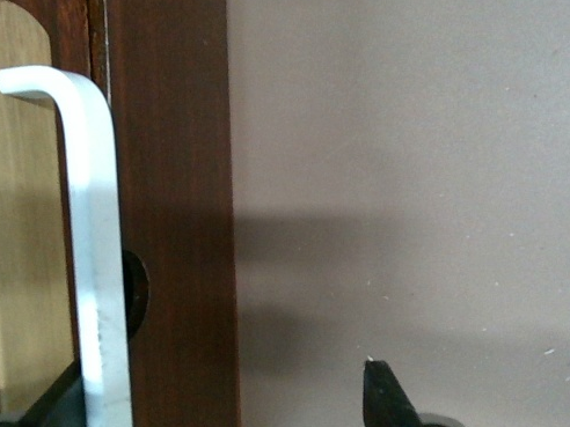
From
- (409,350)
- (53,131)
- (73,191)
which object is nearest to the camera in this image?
(73,191)

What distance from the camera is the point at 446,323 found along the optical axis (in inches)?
9.54

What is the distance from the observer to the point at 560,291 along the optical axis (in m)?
0.222

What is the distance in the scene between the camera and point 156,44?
19.7cm

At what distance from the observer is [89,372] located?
126 mm

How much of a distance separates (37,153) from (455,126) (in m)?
0.190

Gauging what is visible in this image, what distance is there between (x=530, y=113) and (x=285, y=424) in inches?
8.84

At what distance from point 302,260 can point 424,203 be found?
0.076 meters

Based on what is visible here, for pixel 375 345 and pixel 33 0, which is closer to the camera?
pixel 33 0

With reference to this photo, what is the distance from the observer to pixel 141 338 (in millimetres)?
186

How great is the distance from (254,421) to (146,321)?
0.143 meters

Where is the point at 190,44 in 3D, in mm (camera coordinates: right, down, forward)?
(-48, -86, 225)

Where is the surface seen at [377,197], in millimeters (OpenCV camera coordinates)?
(50, -9, 248)

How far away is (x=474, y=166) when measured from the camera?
23.0 centimetres

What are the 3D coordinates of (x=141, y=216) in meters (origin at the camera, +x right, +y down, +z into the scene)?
(-0.061, 0.001, 0.187)

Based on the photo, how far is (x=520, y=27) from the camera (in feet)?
0.710

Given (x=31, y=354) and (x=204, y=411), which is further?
(x=204, y=411)

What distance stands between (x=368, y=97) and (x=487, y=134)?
0.203 feet

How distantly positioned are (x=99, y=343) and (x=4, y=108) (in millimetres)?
74

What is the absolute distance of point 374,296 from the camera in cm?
25.5

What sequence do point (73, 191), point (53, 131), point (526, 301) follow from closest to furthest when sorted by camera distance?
point (73, 191) < point (53, 131) < point (526, 301)

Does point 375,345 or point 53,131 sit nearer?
point 53,131

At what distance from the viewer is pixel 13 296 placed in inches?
5.14
